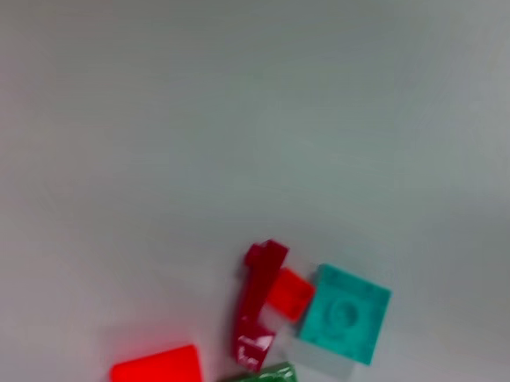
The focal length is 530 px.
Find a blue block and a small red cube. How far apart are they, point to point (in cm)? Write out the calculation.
Blue block: pixel (343, 320), depth ≈ 22.2 cm
Small red cube: pixel (290, 296), depth ≈ 21.7 cm
Difference in the image plane ≈ 2.4 cm
Depth difference = 22.2 - 21.7 = 0.5 cm
Distance = √(difference in the image plane² + depth difference²) = √(2.4² + 0.5²) = 2.5 cm
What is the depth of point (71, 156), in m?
0.219
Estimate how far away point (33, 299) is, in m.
0.205
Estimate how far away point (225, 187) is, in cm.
23.1
